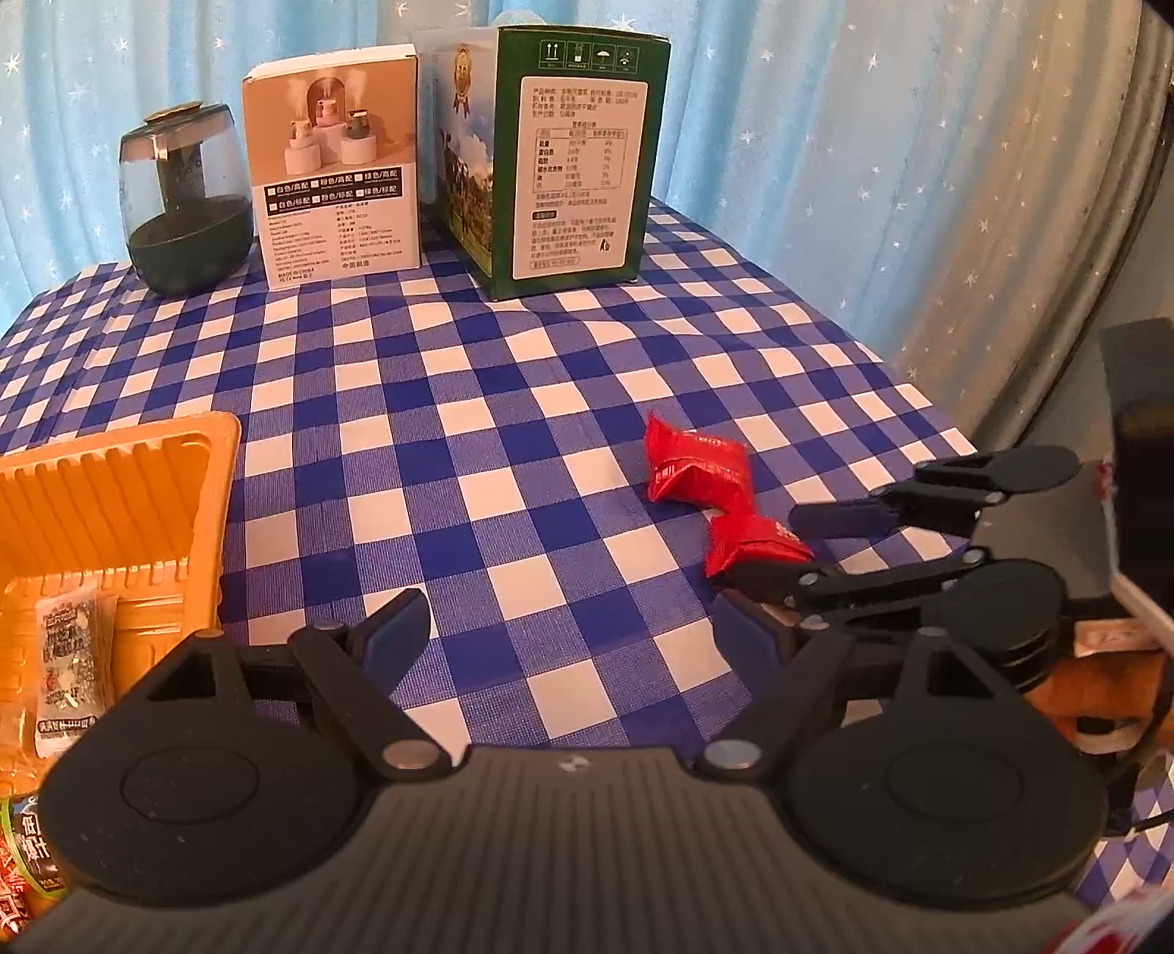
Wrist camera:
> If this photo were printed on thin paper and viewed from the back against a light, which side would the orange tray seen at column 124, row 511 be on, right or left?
Right
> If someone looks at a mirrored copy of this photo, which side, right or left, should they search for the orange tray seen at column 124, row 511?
Right
